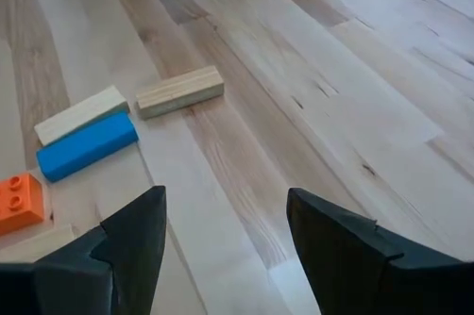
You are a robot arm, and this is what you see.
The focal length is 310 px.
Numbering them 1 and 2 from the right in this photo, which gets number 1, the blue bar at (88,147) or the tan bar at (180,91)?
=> the tan bar
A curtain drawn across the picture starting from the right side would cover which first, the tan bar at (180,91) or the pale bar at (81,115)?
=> the tan bar
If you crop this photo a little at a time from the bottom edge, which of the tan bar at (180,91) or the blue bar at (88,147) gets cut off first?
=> the blue bar
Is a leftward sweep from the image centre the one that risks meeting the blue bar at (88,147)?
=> yes
